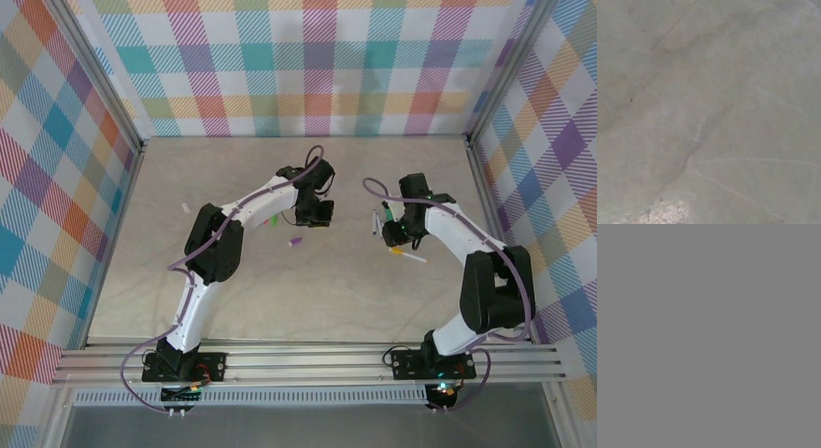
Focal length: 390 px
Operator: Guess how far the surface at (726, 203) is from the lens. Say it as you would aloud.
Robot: six inches
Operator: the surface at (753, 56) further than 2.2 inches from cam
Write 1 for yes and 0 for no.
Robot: 1
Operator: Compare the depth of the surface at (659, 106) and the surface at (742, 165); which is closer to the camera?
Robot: the surface at (659, 106)
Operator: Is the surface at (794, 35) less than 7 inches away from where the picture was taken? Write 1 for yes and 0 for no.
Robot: 1
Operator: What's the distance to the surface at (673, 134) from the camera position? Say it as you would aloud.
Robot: five inches
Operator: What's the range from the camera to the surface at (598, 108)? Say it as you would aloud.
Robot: five inches
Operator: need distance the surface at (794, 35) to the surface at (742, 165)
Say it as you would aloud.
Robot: two inches
